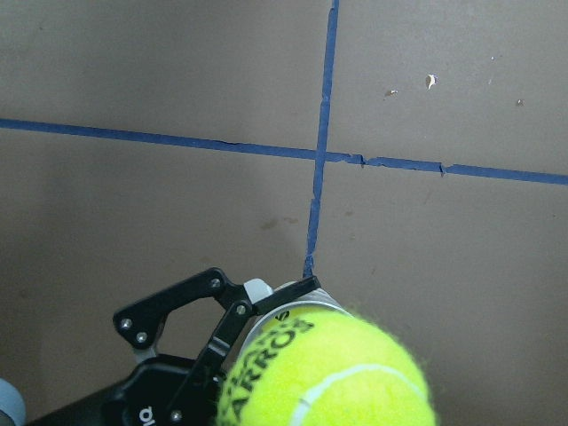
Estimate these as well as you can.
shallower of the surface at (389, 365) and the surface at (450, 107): the surface at (389, 365)
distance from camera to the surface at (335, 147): 42.9cm
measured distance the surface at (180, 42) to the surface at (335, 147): 20.3cm
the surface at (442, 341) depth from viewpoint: 41.0cm
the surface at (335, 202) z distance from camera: 42.4cm
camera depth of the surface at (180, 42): 44.2cm
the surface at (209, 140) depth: 43.3cm
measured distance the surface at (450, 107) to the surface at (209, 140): 25.5cm
